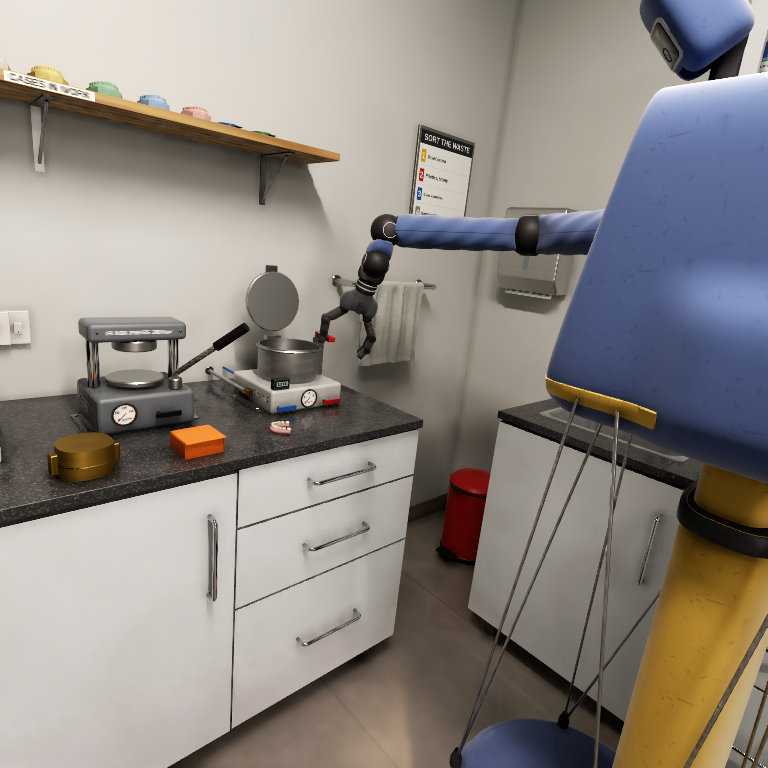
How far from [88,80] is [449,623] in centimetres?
203.1

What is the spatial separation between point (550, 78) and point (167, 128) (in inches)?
62.68

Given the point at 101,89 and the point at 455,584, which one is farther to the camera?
the point at 455,584

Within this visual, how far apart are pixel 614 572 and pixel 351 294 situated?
1.088m

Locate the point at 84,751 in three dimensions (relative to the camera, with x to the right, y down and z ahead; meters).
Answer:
(-0.623, 0.764, 1.053)

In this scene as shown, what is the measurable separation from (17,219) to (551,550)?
172.3cm

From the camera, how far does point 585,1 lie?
6.431 feet

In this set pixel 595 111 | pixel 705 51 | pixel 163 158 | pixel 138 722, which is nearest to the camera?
pixel 705 51

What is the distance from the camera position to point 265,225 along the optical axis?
165.9 centimetres

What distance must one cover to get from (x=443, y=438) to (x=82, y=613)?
6.119 ft

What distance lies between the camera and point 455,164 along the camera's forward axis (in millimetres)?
2141

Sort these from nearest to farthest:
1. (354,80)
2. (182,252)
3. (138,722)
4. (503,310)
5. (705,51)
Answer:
(705,51) < (138,722) < (182,252) < (354,80) < (503,310)

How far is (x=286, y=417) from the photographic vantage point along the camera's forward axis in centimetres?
139.6

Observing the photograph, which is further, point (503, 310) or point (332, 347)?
point (503, 310)

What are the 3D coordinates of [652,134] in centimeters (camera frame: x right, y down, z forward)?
(35.2, -32.7, 66.4)

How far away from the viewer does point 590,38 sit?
1960 mm

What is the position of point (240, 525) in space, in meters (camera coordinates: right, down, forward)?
(-0.331, 0.326, 1.167)

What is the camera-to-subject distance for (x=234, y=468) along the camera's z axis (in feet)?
3.633

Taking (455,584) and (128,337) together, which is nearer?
(128,337)

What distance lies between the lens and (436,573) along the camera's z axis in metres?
2.199

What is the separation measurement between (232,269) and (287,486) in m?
0.773

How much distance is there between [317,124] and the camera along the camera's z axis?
1688mm

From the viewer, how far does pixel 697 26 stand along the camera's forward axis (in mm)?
717
